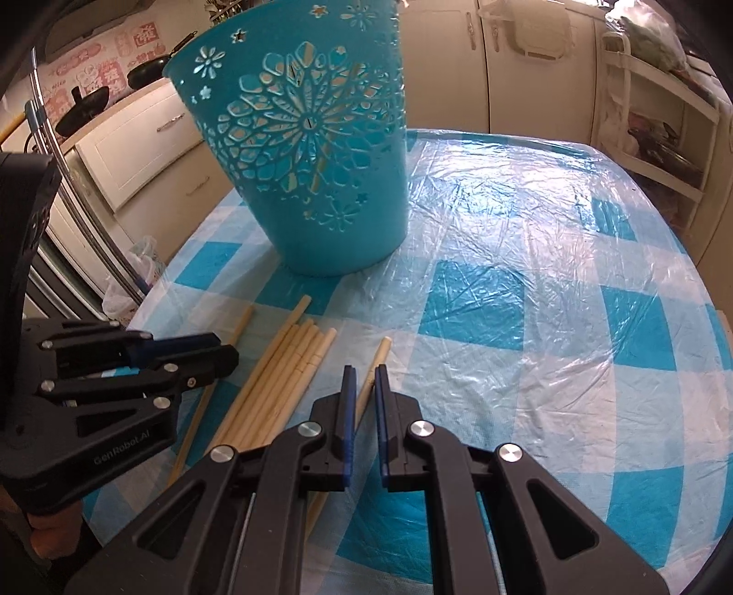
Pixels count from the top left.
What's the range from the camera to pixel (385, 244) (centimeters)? The depth is 17.0 cm.
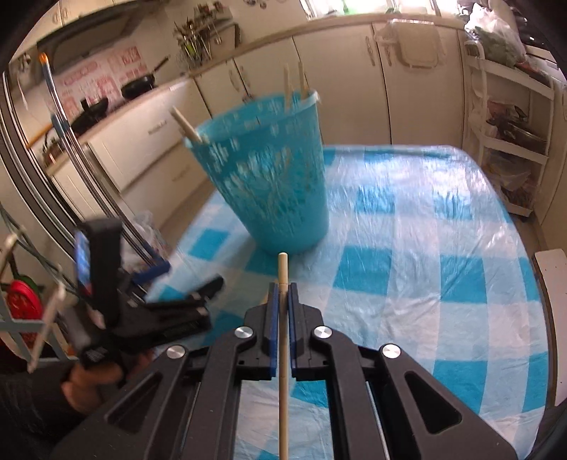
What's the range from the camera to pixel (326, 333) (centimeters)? The depth is 7.6 cm.
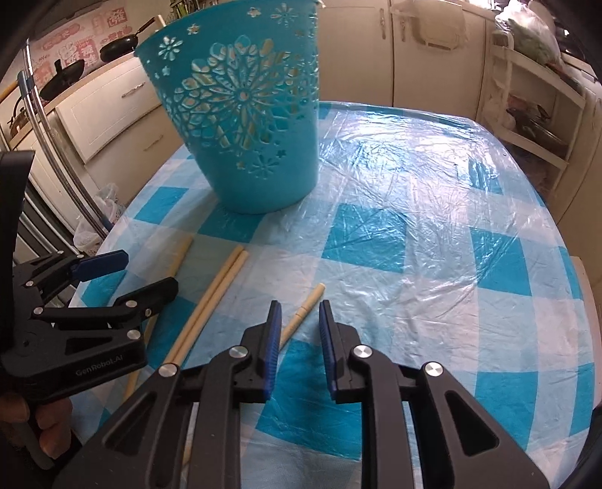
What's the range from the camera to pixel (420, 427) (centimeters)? The depth is 4.9 cm.
